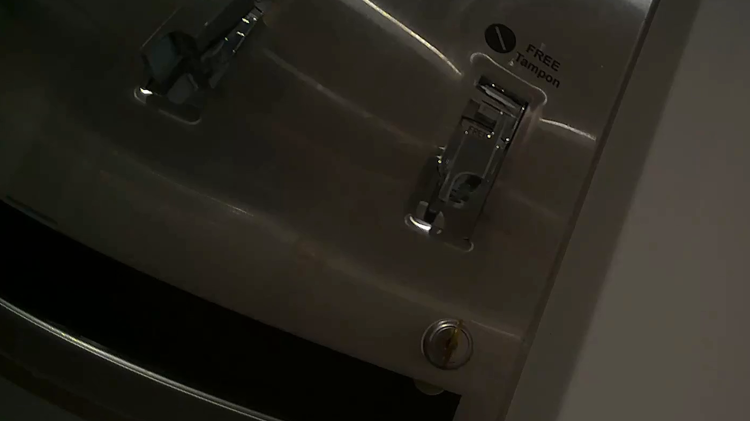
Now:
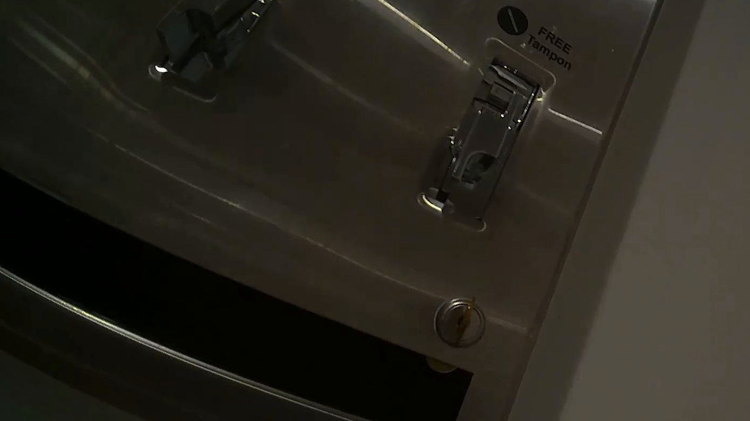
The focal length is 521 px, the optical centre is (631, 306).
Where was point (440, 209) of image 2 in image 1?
[427, 229]
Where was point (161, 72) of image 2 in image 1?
[146, 95]
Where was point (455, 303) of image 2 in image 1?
[442, 325]
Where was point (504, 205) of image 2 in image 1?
[493, 224]
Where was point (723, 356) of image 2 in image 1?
[717, 369]
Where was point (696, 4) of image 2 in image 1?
[688, 15]
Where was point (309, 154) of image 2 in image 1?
[295, 176]
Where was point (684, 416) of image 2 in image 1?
out of view
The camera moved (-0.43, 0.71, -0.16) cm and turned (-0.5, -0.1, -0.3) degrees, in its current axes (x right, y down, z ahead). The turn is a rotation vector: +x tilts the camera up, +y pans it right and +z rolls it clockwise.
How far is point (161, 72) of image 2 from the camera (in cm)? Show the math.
Same point in image 1: (146, 95)
Lens distortion: too large to triangulate
Estimated depth ~ 17.5 cm
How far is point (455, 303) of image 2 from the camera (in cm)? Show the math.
Same point in image 1: (442, 325)
Lens distortion: small
With the camera's turn undone = (442, 325) rotated by (0.5, 0.1, 0.3) degrees = (443, 319)
Parallax in y = 319 - 303 = 16 px
Pixels from centre = 319 - 306 = 13 px
Depth = (focal length * move down - pixels from centre * move ahead) / parallax = (521 * 0.71 - 13 * (-0.16)) / 16 = (369.91 - (-2.08)) / 16 = 371.99 / 16 = 23.2 cm
